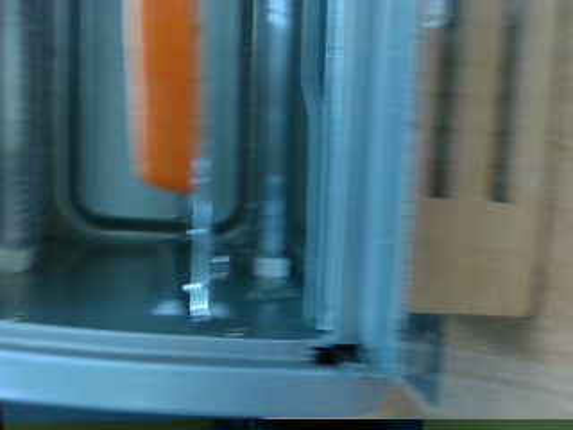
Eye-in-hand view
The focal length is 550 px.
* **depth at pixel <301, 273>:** 0.310 meters
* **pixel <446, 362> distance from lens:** 0.280 meters
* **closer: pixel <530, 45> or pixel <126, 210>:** pixel <530, 45>
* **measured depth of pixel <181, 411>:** 0.190 meters
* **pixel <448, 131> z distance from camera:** 0.201 meters
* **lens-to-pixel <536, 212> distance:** 0.211 meters
